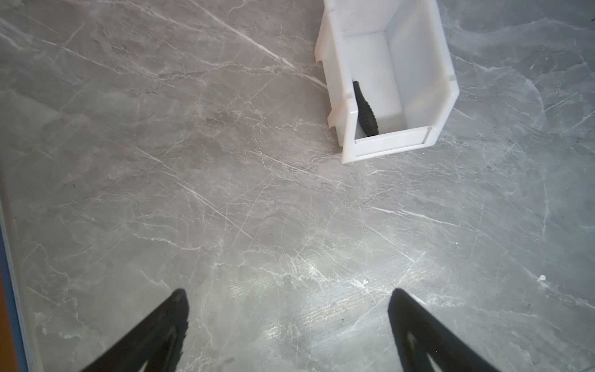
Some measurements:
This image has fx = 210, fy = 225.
What's the hand-relative offset to the bin located at (x=389, y=144)? (in inches) A rough figure will do.

5 inches right, 1 inch up and 7 inches forward to reach the bin located at (x=389, y=144).

